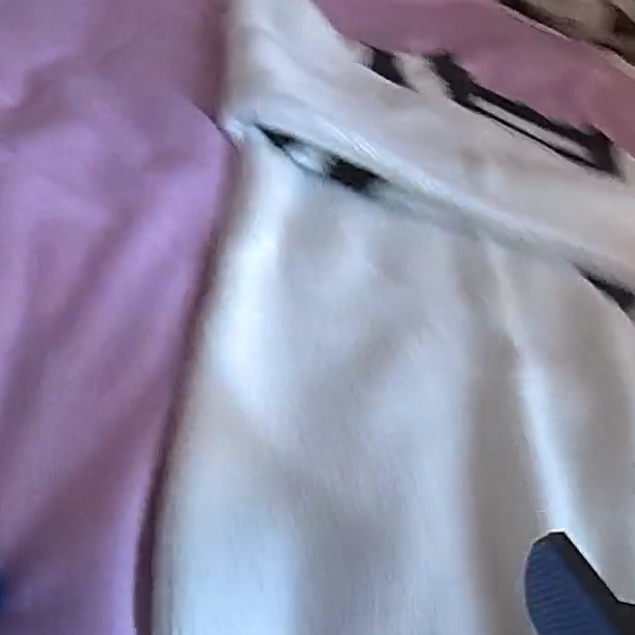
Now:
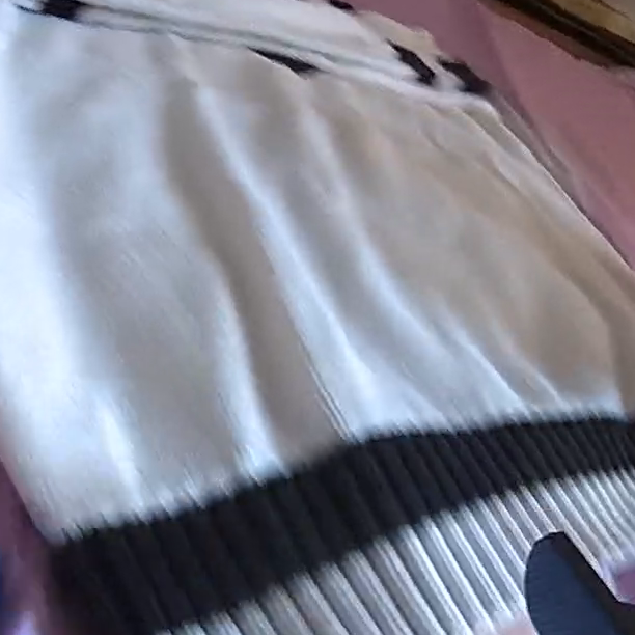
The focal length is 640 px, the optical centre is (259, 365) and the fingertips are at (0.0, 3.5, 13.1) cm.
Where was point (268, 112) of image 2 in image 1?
[597, 403]
